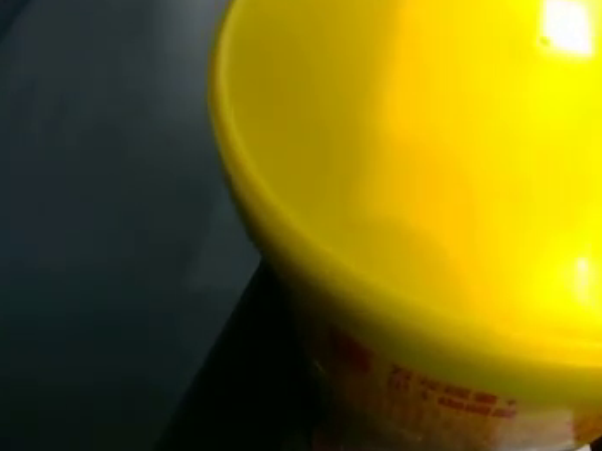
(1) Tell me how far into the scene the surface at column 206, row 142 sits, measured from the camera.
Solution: 33.1 centimetres
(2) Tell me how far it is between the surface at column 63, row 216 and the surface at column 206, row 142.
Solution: 8.2 centimetres
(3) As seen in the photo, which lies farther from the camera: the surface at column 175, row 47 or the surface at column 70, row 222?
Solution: the surface at column 175, row 47
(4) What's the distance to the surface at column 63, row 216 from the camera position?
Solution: 30.5 centimetres
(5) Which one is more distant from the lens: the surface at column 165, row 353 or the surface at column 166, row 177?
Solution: the surface at column 166, row 177
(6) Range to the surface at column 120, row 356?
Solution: 26.2 centimetres
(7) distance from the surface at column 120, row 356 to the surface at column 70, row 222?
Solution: 8.0 centimetres
